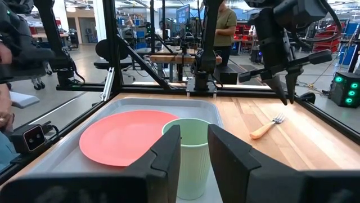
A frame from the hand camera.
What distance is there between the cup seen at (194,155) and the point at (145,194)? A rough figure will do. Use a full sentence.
The distance separating the cup seen at (194,155) and the point at (145,194) is roughly 22 cm.
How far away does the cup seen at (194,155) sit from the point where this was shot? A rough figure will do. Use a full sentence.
The camera sees the cup seen at (194,155) at a depth of 25 cm.
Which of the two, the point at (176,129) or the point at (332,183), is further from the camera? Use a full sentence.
Depth comparison of the point at (176,129) and the point at (332,183): the farther is the point at (176,129).
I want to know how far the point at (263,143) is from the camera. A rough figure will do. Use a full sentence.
The camera sees the point at (263,143) at a depth of 42 cm.
